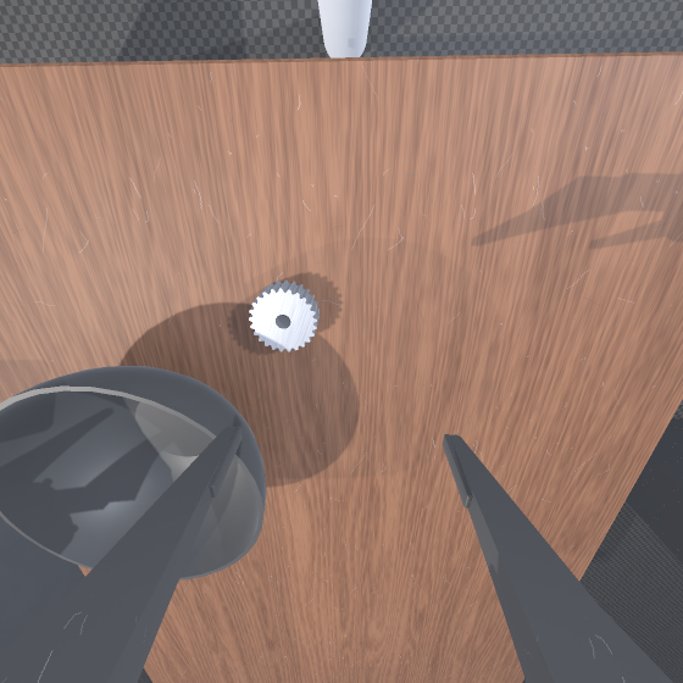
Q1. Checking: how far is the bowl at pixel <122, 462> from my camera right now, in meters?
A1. Approx. 0.264 meters.

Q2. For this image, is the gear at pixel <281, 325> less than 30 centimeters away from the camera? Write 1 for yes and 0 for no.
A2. 1

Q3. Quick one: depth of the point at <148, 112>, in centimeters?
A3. Approx. 17.1 centimeters.

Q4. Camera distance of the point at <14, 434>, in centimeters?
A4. Approx. 20.0 centimeters.

